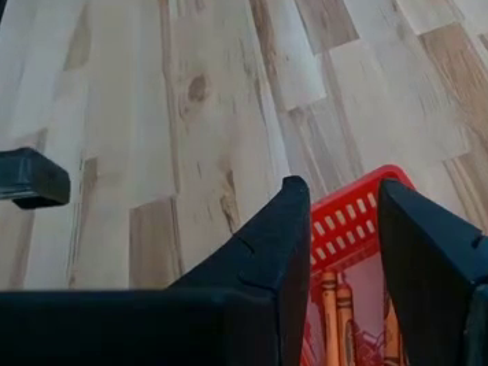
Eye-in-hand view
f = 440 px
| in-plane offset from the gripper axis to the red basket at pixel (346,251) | right 0.5 in, down 4.7 in |
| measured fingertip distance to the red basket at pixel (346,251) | 7.1 in |
